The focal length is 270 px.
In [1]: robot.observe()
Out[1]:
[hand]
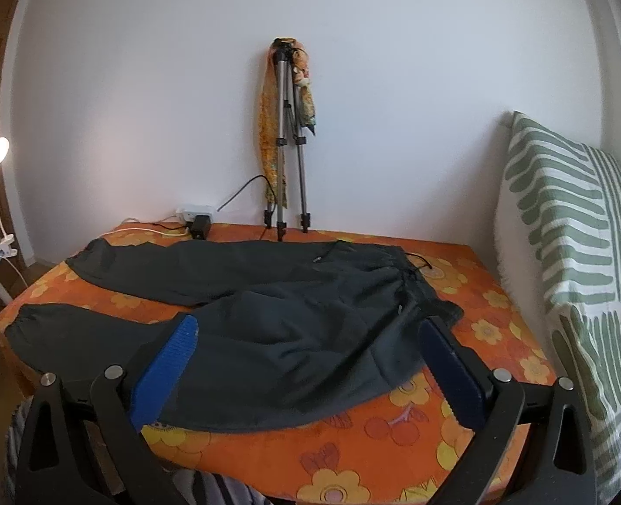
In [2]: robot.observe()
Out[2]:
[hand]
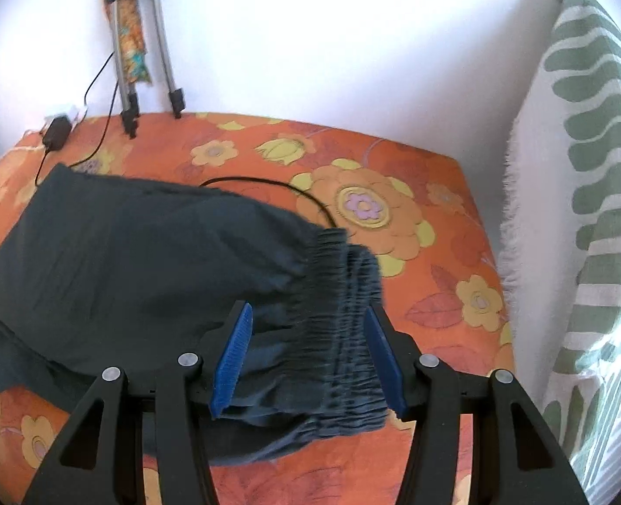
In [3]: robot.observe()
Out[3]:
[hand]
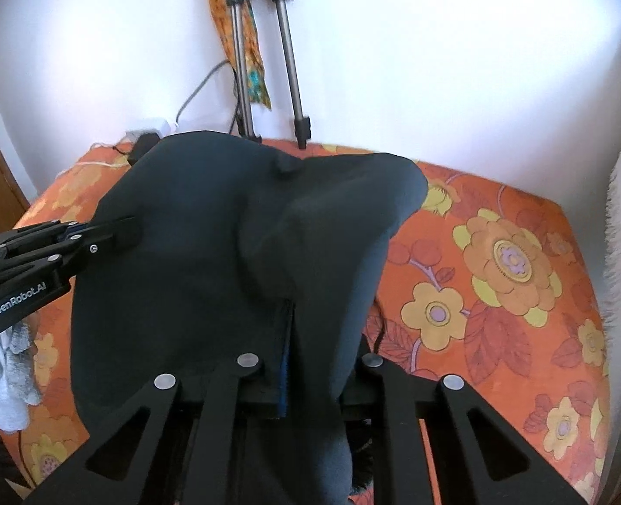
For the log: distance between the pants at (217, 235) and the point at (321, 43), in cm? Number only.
33.2
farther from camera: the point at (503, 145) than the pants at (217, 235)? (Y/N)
Y
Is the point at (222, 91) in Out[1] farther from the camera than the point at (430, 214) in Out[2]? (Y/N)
Y
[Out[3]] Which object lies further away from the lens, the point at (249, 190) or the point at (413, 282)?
point at (413, 282)
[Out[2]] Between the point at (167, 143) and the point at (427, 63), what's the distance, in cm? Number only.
40.1
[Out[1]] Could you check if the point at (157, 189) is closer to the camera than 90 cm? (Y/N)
Y
